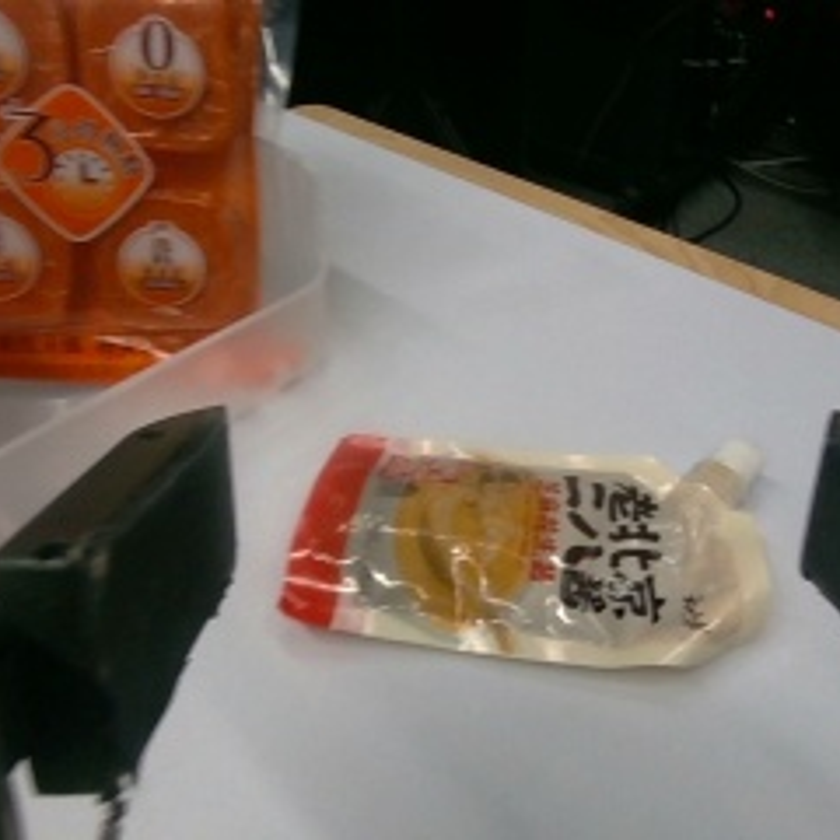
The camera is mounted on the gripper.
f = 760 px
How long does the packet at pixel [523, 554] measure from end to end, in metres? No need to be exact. around 0.16 metres
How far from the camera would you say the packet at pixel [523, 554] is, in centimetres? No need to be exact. It's roughly 26 centimetres from the lens.
